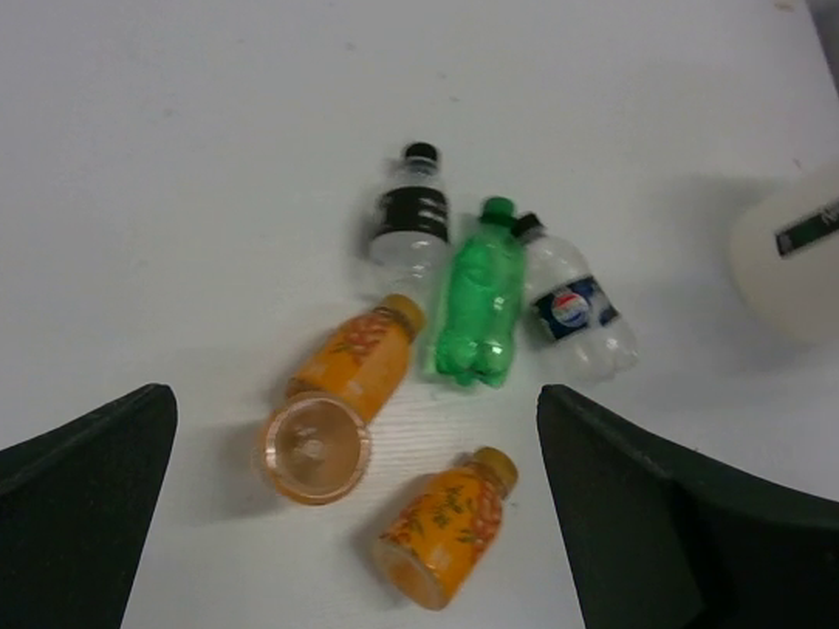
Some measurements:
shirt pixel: Not in view
grip width for the green bottle: 6.1 centimetres
